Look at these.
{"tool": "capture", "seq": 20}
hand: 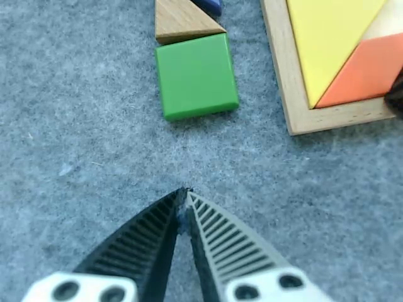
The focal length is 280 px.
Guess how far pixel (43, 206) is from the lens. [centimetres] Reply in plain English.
From where the picture was taken, pixel (43, 206) is about 14.2 cm away.
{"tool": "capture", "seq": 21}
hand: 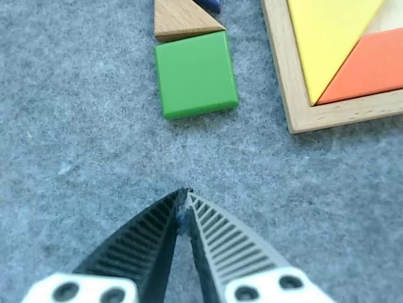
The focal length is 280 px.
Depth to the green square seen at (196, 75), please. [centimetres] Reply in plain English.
The camera sees the green square seen at (196, 75) at a depth of 12.8 cm.
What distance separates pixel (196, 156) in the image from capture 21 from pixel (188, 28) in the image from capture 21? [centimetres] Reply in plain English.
Pixel (196, 156) in the image from capture 21 and pixel (188, 28) in the image from capture 21 are 5.9 cm apart.
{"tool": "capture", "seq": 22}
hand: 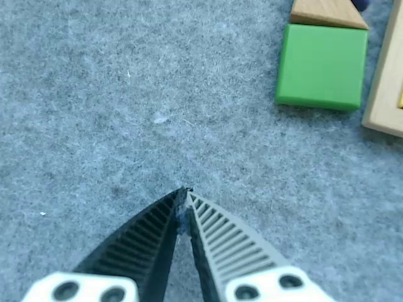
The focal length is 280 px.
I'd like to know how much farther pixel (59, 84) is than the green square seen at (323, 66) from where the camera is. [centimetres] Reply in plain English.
The depth of pixel (59, 84) exceeds that of the green square seen at (323, 66) by 2.3 cm.
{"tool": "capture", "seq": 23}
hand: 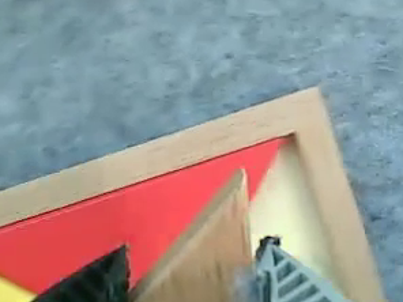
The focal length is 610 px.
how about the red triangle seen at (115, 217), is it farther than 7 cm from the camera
Yes
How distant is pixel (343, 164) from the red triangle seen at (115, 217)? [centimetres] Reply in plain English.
A straight line from the red triangle seen at (115, 217) to pixel (343, 164) would be 6.5 cm long.
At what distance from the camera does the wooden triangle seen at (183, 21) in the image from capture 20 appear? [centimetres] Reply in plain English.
From where the picture was taken, the wooden triangle seen at (183, 21) in the image from capture 20 is about 13.2 cm away.
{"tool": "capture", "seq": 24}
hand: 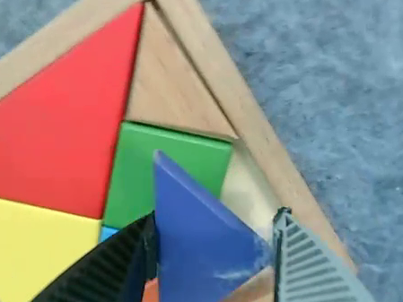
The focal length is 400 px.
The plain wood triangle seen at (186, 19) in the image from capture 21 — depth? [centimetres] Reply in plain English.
The distance from the camera to the plain wood triangle seen at (186, 19) in the image from capture 21 is 13.1 cm.
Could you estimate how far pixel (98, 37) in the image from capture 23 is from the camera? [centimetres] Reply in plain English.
The depth of pixel (98, 37) in the image from capture 23 is 17.5 cm.
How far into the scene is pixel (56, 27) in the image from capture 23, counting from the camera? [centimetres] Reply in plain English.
From where the picture was taken, pixel (56, 27) in the image from capture 23 is about 17.5 cm away.
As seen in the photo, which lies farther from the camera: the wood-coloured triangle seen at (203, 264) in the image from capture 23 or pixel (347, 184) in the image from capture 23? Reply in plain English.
In terms of distance to the camera, between the wood-coloured triangle seen at (203, 264) in the image from capture 23 and pixel (347, 184) in the image from capture 23 the larger belongs to pixel (347, 184) in the image from capture 23.
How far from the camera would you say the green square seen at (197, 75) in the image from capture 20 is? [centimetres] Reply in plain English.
From the lens, the green square seen at (197, 75) in the image from capture 20 is about 12.9 cm away.
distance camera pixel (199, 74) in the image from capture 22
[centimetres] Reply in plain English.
Relative to the camera, pixel (199, 74) in the image from capture 22 sits at a depth of 13.7 cm.
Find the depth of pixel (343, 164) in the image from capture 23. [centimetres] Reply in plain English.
The camera sees pixel (343, 164) in the image from capture 23 at a depth of 17.4 cm.
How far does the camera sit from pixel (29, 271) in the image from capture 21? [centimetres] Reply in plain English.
Relative to the camera, pixel (29, 271) in the image from capture 21 sits at a depth of 13.9 cm.
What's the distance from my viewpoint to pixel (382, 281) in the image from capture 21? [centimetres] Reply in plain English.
The camera is separated from pixel (382, 281) in the image from capture 21 by 11.8 cm.
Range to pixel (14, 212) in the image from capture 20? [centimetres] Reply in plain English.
Pixel (14, 212) in the image from capture 20 appears at a camera distance of 14.3 cm.
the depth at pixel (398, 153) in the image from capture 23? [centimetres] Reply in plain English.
Looking through the camera, pixel (398, 153) in the image from capture 23 is about 17.4 cm away.
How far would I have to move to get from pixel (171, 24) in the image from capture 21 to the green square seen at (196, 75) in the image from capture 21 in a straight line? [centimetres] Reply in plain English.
The straight-line distance between pixel (171, 24) in the image from capture 21 and the green square seen at (196, 75) in the image from capture 21 is 2.8 cm.
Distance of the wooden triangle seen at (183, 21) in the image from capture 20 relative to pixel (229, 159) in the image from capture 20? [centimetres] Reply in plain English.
Measured point to point, pixel (229, 159) in the image from capture 20 and the wooden triangle seen at (183, 21) in the image from capture 20 are 6.8 cm apart.
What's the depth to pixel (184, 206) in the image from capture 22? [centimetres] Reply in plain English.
The picture puts pixel (184, 206) in the image from capture 22 at a depth of 11.7 cm.
